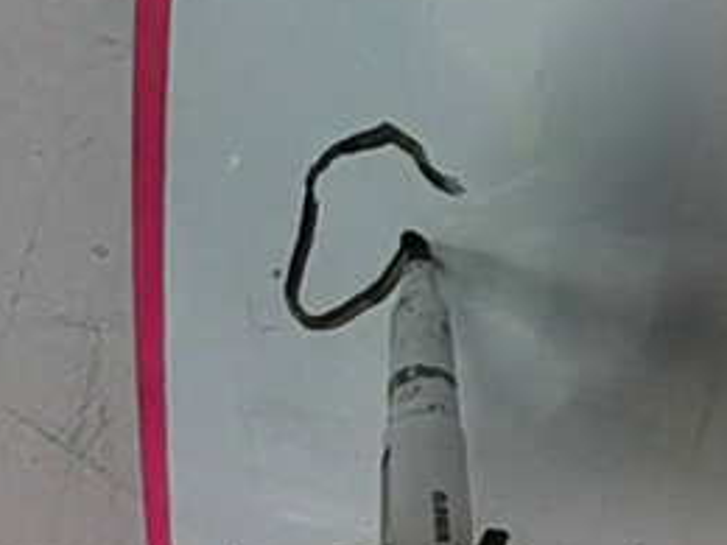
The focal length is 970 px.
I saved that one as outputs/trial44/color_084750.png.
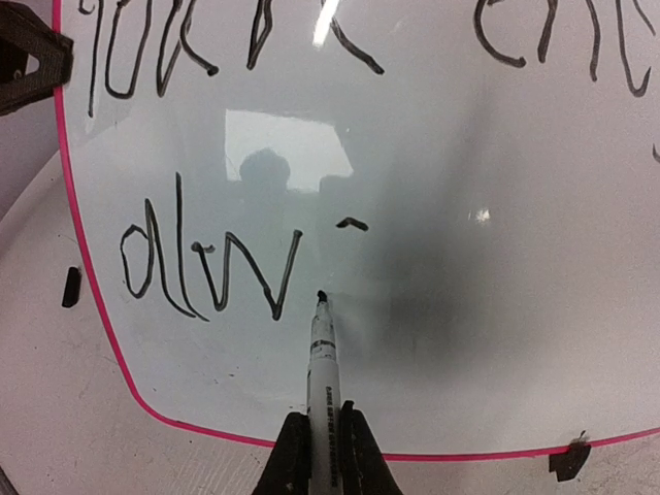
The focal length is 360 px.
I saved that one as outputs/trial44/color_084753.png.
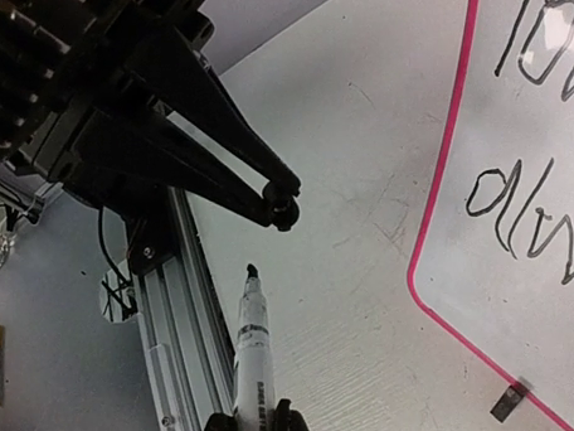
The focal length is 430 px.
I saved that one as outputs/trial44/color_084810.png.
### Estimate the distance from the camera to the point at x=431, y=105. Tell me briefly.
Estimated at 42.7 cm.

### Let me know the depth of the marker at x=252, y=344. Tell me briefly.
Maybe 10.8 cm.

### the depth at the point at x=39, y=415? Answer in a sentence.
I'd estimate 49.3 cm.

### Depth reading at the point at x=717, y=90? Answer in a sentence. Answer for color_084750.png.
I'd estimate 11.2 cm.

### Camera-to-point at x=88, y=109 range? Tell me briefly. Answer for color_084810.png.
Estimated at 13.2 cm.

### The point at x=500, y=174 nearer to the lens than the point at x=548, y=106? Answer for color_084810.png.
Nope.

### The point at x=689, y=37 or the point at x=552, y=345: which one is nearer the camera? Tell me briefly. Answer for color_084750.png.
Closer: the point at x=689, y=37

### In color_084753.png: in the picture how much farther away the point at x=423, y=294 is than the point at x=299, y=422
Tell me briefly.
4.6 cm.

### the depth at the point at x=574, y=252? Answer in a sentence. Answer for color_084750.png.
It's 13.0 cm away.

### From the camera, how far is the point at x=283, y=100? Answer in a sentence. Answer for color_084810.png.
The camera is 53.3 cm from the point at x=283, y=100.

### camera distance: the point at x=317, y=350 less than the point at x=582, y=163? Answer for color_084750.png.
Nope.

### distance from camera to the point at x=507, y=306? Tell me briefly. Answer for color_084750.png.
Somewhere near 13.8 cm.

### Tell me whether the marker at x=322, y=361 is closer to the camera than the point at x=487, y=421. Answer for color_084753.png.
Yep.

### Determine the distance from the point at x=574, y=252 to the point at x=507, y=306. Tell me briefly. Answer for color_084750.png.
roughly 1.4 cm

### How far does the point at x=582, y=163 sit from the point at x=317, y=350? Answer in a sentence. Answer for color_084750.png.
That's roughly 5.4 cm.

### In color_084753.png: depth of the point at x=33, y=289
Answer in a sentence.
Its depth is about 30.3 cm.

